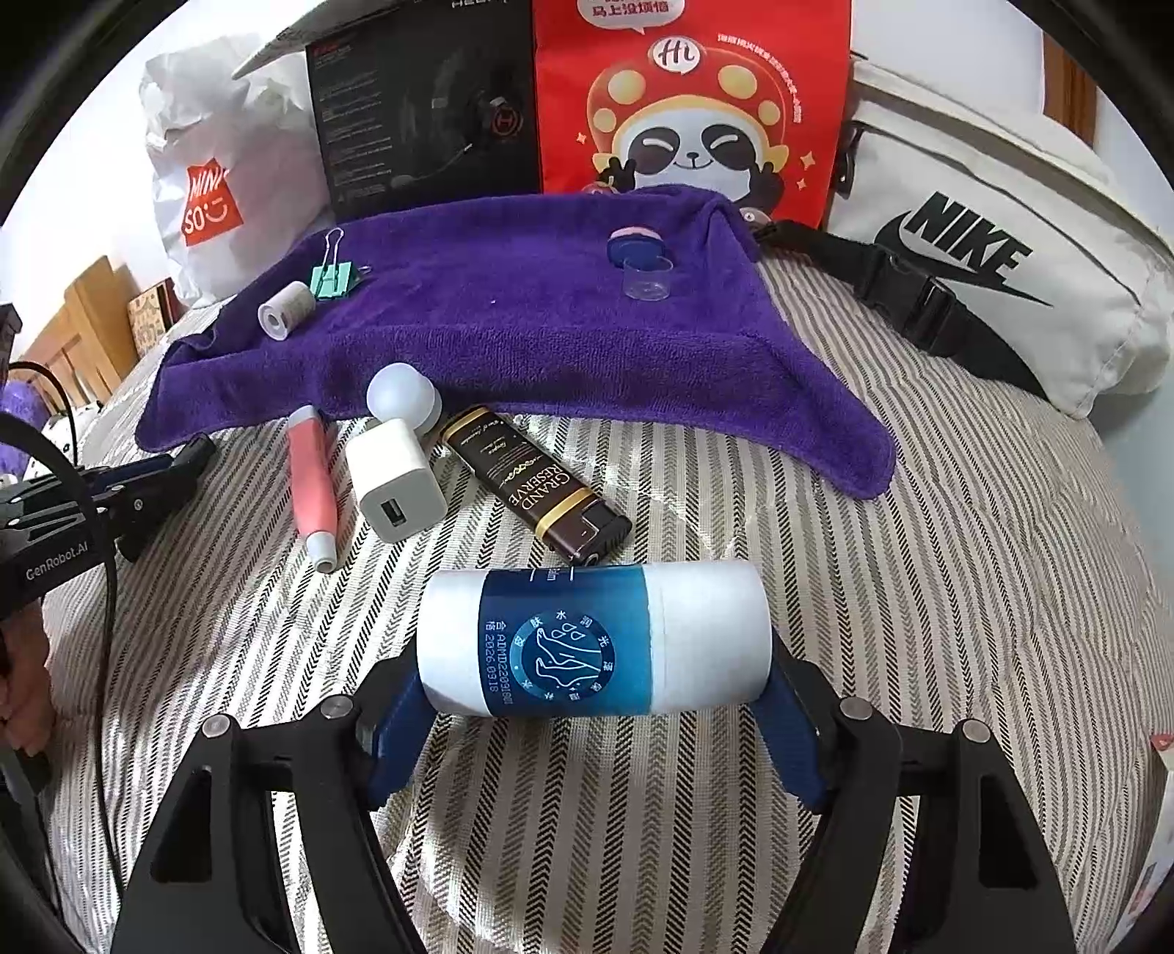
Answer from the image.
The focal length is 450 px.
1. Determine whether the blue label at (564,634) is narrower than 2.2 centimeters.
no
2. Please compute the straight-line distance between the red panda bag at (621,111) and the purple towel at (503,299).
approx 18.1 centimeters
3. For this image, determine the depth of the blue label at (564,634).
The camera is 8.6 centimeters from the blue label at (564,634).
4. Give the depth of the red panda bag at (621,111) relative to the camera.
About 23.5 centimeters.
